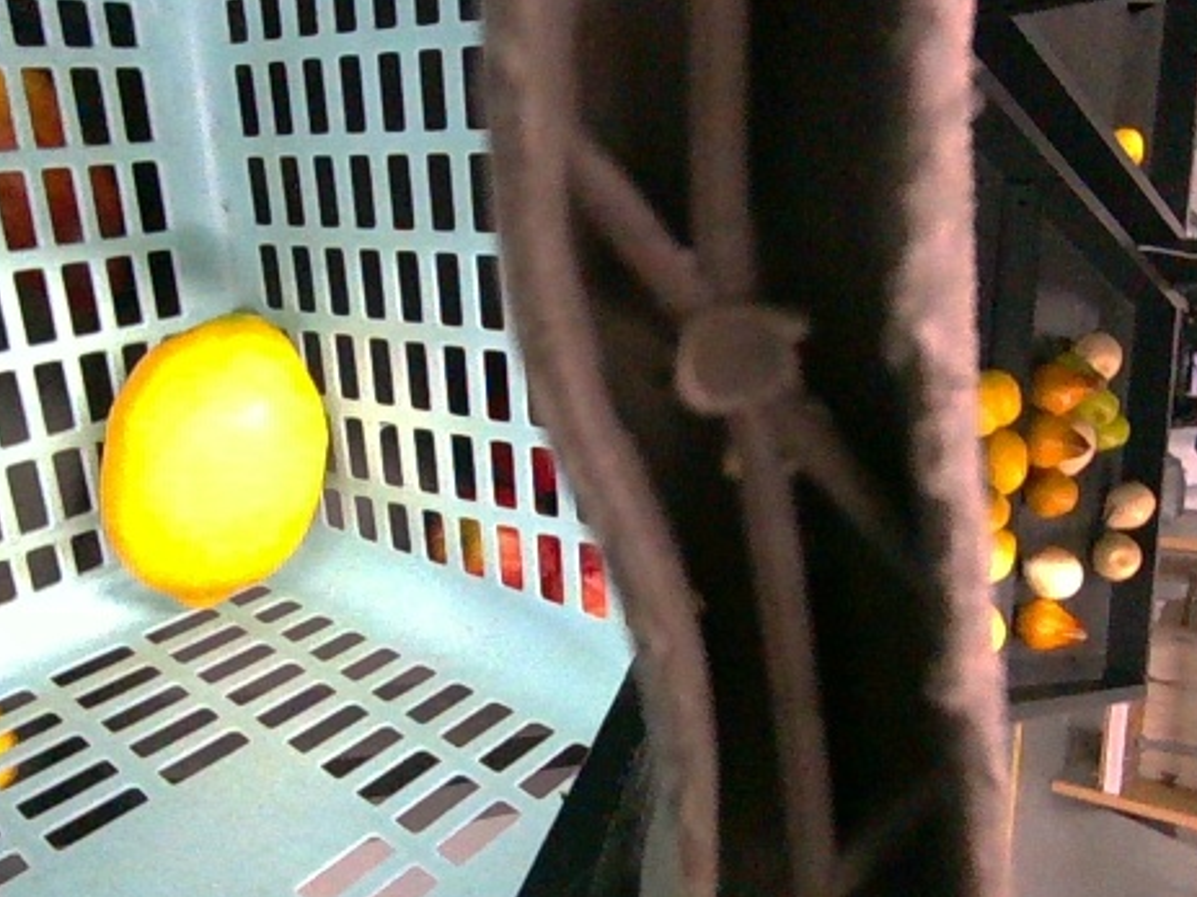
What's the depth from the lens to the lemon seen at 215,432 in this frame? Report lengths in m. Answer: 0.296
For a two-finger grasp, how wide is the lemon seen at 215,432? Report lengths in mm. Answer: 69
